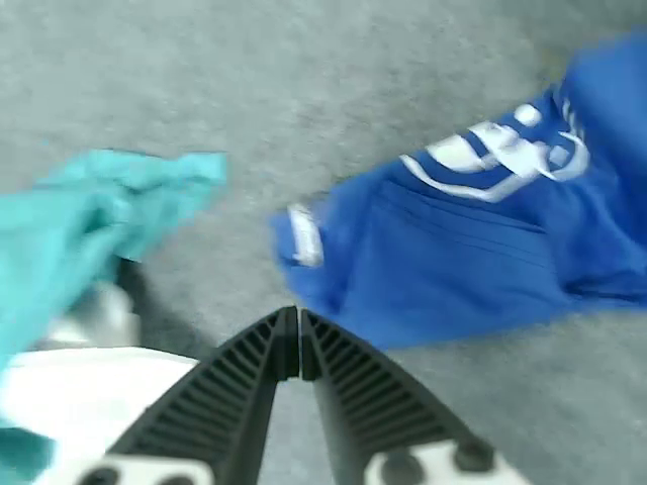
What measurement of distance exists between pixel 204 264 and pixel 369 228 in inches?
4.70

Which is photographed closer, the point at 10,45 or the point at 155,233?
the point at 155,233

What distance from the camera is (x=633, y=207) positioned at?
26.9cm

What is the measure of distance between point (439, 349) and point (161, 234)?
0.20m

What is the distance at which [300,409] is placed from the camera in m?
0.29

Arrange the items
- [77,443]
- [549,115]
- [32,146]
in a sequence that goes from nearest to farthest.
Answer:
[77,443], [549,115], [32,146]

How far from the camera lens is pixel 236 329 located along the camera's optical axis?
12.22 inches

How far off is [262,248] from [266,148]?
7.3 centimetres

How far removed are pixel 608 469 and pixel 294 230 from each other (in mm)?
231

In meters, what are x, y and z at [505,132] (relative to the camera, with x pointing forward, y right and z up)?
(0.297, 0.120, 0.072)

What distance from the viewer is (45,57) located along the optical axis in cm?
37.1

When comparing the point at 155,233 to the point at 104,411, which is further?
the point at 155,233

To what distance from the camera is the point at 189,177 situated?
323 mm

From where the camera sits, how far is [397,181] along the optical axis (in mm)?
296

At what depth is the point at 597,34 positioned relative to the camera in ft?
0.99

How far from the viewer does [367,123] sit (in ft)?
1.04

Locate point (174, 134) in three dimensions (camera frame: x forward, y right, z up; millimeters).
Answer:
(341, -110, 81)

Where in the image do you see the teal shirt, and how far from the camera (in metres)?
(91, 212), 0.266 metres
